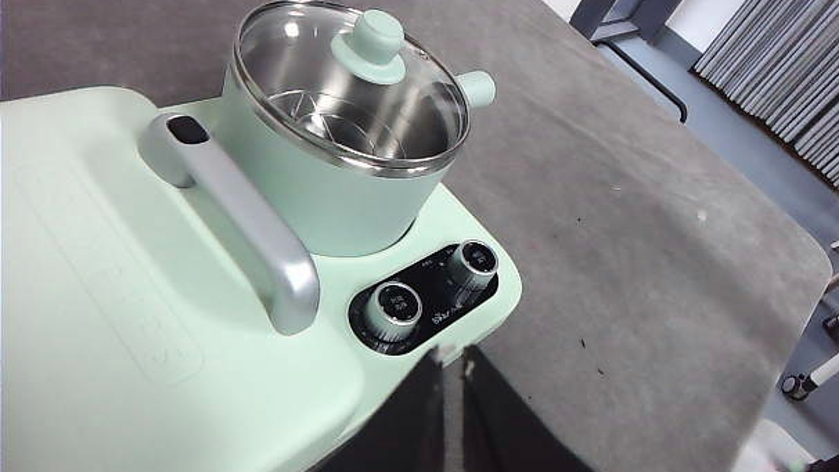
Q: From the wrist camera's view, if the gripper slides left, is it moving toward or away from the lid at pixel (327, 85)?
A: toward
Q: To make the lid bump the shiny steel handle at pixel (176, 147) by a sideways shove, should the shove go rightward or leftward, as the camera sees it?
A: leftward
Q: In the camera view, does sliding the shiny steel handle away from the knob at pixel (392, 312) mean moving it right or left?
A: left
